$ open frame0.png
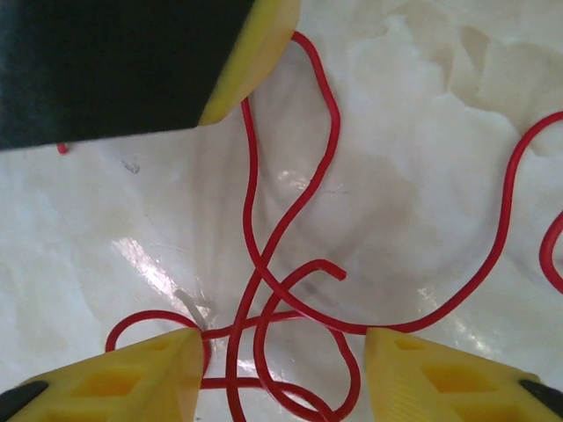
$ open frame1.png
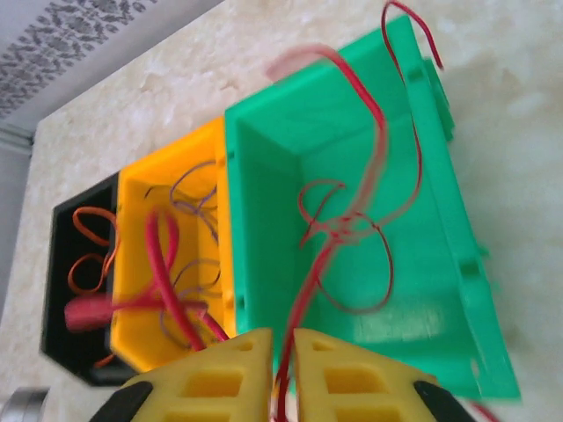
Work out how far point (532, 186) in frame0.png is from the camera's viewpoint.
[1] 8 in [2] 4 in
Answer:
2
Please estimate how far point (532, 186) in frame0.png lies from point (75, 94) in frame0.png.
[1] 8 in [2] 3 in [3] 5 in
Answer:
3
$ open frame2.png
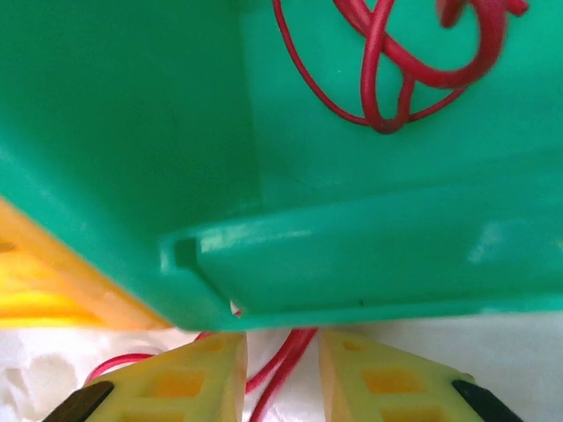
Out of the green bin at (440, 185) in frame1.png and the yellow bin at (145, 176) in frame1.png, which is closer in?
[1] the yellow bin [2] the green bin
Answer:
2
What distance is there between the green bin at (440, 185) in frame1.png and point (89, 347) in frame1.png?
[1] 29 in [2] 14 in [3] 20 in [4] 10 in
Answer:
2
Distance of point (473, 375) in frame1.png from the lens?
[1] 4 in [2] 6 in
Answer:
2
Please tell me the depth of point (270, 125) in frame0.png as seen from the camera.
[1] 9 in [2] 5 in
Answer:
2
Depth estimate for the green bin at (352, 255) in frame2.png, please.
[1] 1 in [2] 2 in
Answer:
2
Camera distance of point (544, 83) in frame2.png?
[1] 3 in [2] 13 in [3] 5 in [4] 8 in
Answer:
1
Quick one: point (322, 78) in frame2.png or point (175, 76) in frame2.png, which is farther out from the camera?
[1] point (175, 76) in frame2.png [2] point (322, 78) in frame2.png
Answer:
2
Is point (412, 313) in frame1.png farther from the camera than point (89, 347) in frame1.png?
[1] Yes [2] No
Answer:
2
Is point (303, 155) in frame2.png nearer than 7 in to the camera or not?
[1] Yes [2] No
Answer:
1
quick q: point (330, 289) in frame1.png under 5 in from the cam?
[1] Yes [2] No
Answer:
2
